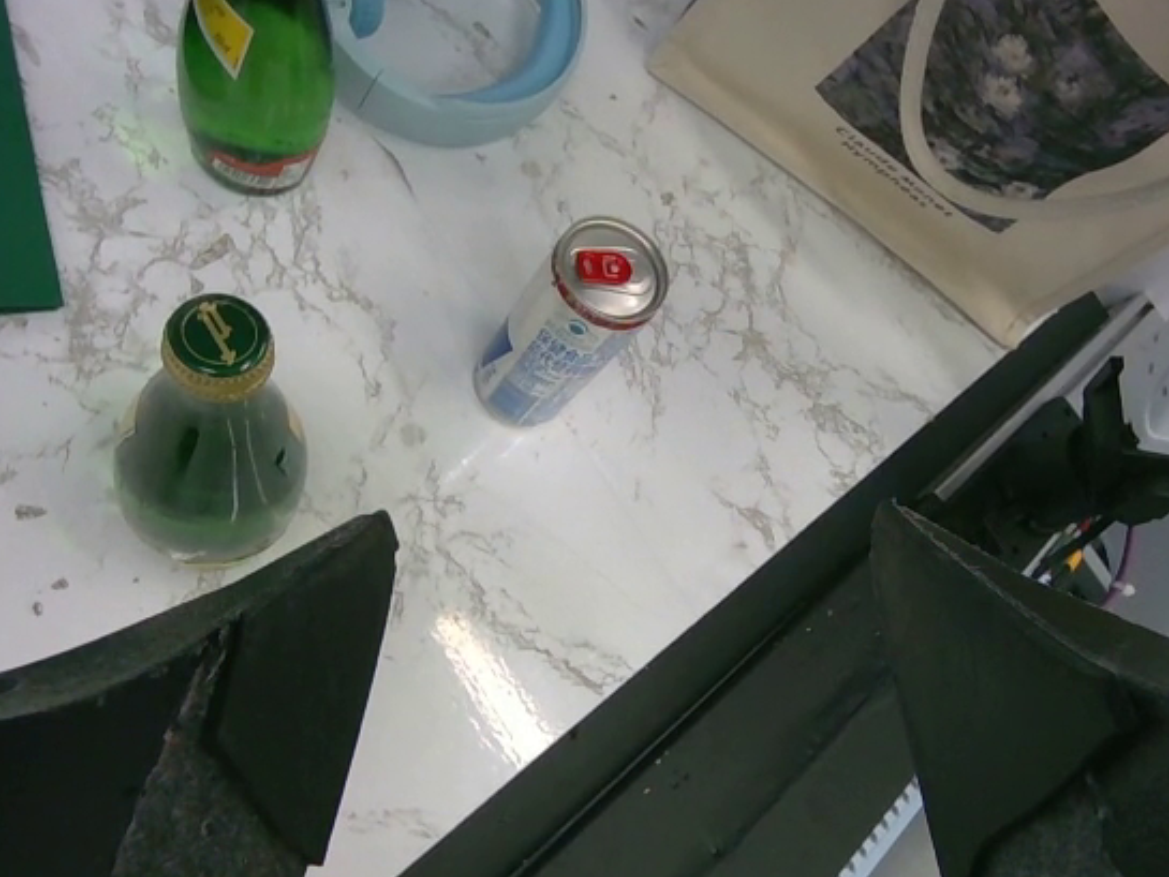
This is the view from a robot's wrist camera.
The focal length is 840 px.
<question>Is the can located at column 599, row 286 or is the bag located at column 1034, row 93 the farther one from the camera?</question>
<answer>the bag</answer>
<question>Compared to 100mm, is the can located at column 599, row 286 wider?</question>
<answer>no</answer>
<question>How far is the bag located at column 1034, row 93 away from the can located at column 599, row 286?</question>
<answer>29.0cm</answer>
